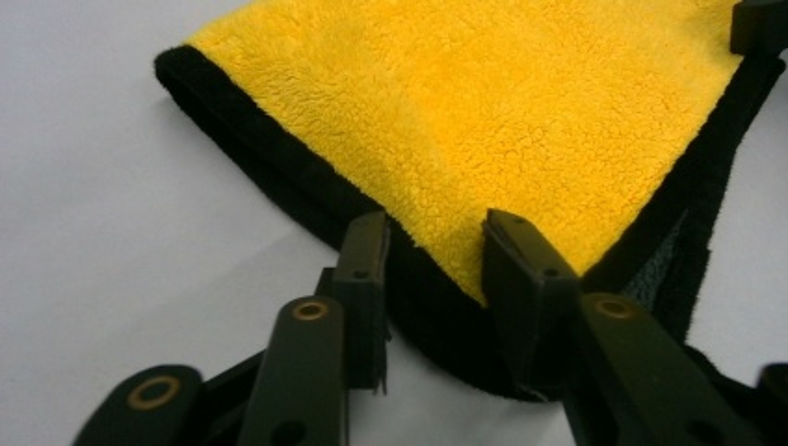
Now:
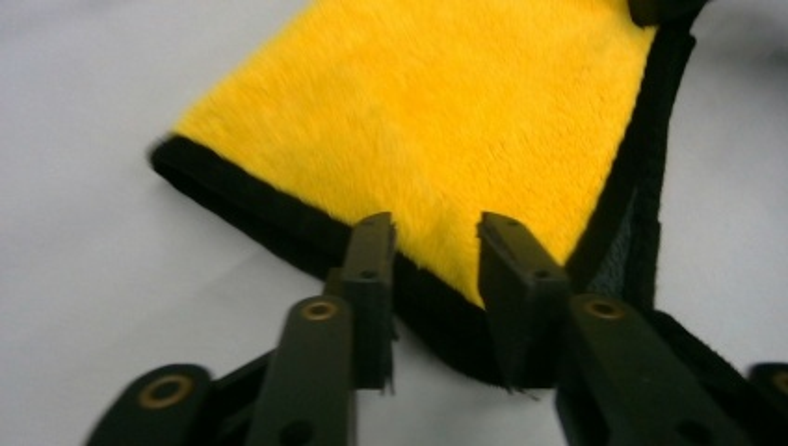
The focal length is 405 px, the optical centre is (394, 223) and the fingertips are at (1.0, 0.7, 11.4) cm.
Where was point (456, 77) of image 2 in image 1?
[505, 50]
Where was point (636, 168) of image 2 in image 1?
[691, 187]
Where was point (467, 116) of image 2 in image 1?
[510, 92]
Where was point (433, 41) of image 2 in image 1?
[488, 9]
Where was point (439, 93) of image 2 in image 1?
[484, 63]
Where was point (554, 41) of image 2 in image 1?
[623, 37]
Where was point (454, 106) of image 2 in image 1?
[497, 79]
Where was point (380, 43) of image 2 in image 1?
[429, 1]
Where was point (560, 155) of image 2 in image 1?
[605, 156]
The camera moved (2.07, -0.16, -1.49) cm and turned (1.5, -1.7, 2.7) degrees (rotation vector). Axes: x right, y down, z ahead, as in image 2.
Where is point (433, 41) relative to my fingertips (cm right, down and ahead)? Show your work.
Match in image 1: (488, 9)
Lens distortion: small
With the camera's turn undone = (488, 9) rotated by (-1.5, 1.7, -2.7) degrees = (489, 17)
Disparity in x = 489 - 433 = 56 px
Pixels from centre = 489 - 394 = 95 px
Depth = (focal length * move right - pixels from centre * move ahead) / disparity = (405 * 2.07 - 95 * (-1.49)) / 56 = (838.35 - (-141.55)) / 56 = 979.9 / 56 = 17.5 cm
Right of the camera = (x - centre x) * depth / focal length = (433 - 394) * 17.5 / 405 = 1.7 cm
Down from the camera = (y - centre y) * depth / focal length = (41 - 223) * 17.5 / 405 = -7.9 cm
Offset = (right, down, depth) - fingertips = (1.7, -7.9, 17.5) - (1.0, 0.7, 11.4) = (0.7, -8.6, 6.1) cm
If I closed now, would that point be between the fingertips? no
